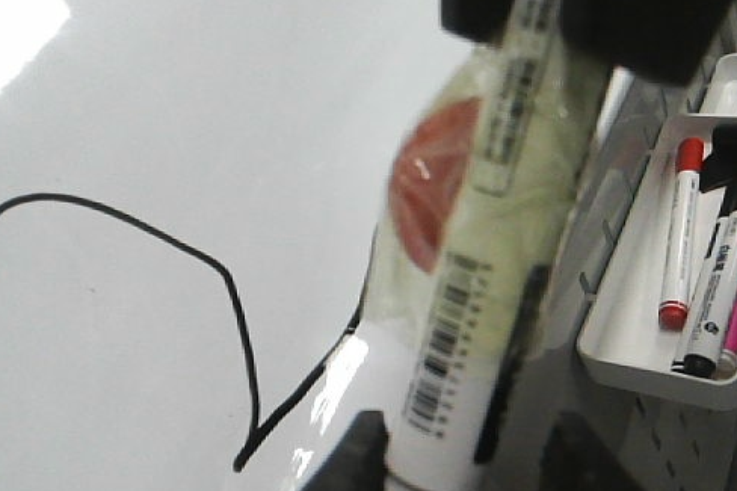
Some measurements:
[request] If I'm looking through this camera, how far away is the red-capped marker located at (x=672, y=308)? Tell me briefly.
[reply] About 41.0 cm from the camera.
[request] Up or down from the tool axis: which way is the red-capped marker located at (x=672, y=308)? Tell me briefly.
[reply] You'd move down.
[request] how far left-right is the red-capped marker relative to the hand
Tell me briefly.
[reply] For the red-capped marker: 11.7 cm to the right.
